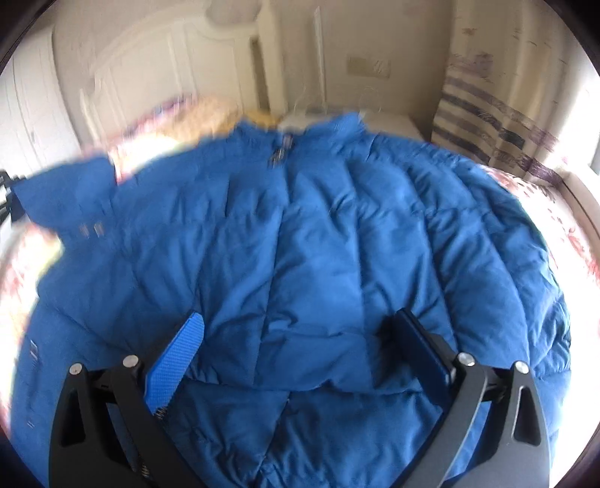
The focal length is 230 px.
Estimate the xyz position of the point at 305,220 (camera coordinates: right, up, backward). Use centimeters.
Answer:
(0.4, 1.7, -14.6)

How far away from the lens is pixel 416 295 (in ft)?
0.366

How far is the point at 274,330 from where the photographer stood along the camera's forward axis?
0.340 feet

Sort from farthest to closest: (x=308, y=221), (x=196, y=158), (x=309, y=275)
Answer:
(x=196, y=158) > (x=308, y=221) > (x=309, y=275)

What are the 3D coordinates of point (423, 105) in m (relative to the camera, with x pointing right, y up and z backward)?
(0.513, 0.585, -0.722)

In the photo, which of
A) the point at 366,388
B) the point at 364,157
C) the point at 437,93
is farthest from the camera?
the point at 437,93

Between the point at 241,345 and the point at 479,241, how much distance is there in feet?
0.507

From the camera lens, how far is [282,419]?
0.267 ft

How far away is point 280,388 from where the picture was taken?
9.0cm

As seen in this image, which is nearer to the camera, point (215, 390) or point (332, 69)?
point (215, 390)

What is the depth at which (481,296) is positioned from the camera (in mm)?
97

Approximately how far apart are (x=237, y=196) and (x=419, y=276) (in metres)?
0.138

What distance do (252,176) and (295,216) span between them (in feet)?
0.223

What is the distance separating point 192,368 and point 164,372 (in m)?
0.035

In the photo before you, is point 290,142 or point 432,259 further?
point 290,142

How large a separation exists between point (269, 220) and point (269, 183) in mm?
42

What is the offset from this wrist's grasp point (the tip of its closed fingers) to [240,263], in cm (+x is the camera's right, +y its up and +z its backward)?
(-3.4, 2.8, 0.0)

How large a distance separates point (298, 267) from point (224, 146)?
0.226m

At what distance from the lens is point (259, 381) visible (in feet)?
0.299

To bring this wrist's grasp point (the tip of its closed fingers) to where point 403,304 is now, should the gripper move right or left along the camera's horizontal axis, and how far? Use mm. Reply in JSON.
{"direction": "right", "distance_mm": 52}

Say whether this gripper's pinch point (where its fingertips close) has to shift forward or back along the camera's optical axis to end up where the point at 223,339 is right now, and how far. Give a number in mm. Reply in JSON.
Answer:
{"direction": "back", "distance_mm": 26}

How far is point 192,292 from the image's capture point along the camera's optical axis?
12.3 centimetres

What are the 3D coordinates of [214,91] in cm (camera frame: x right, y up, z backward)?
(-38.1, 70.4, -82.7)

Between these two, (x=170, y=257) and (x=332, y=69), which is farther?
(x=332, y=69)

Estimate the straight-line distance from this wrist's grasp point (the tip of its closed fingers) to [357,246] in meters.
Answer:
0.049

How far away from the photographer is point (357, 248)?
0.131 m

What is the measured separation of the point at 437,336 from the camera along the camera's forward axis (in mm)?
76
